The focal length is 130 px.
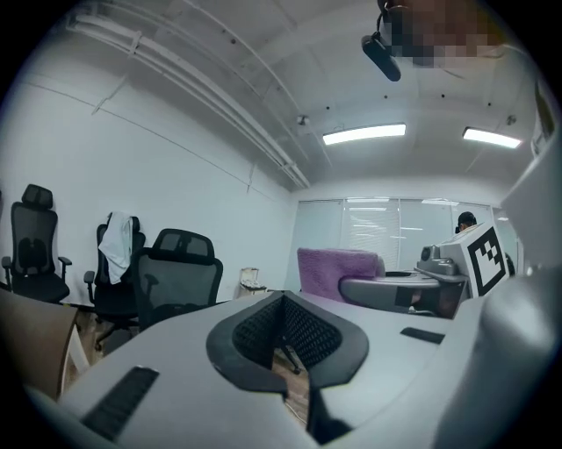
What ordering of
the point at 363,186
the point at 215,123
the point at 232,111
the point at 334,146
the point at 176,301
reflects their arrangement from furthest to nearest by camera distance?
1. the point at 334,146
2. the point at 363,186
3. the point at 215,123
4. the point at 232,111
5. the point at 176,301

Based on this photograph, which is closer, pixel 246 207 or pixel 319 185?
pixel 246 207

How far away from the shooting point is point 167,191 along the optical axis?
1.247 meters

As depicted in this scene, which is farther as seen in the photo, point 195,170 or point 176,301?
point 195,170

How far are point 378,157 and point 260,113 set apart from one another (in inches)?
100.82

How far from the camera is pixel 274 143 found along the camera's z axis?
6.205 feet

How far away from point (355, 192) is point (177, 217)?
3018 mm

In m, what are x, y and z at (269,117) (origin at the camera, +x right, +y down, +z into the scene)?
(-0.236, -2.096, 2.127)

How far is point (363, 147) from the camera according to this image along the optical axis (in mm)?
2491

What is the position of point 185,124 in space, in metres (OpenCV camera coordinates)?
(-1.281, -1.367, 1.287)

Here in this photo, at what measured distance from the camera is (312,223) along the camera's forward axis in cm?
285.6

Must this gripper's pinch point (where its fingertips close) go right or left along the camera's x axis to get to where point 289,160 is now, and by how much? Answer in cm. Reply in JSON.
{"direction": "right", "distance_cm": 13.5}

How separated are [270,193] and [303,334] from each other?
2.789m

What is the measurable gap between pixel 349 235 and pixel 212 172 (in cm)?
256.8

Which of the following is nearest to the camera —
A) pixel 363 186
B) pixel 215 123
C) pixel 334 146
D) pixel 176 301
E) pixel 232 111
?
pixel 176 301

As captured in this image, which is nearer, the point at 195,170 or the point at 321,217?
the point at 195,170

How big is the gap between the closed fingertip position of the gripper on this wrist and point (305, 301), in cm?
2.2

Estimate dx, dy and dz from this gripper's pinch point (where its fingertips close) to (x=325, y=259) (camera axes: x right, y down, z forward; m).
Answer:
(0.044, -0.015, 0.042)

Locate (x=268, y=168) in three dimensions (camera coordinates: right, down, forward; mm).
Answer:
(-279, -1231, 2673)

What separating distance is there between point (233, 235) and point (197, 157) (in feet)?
4.152

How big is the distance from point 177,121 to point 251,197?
1640 millimetres

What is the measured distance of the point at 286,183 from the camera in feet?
10.590

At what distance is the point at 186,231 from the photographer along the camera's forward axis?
0.649m

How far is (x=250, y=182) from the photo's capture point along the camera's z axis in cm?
231.0

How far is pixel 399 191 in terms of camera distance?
6.480ft

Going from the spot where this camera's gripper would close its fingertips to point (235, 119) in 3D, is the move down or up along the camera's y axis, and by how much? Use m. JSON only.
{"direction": "up", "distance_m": 1.517}

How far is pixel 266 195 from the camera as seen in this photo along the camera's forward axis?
104.71 inches
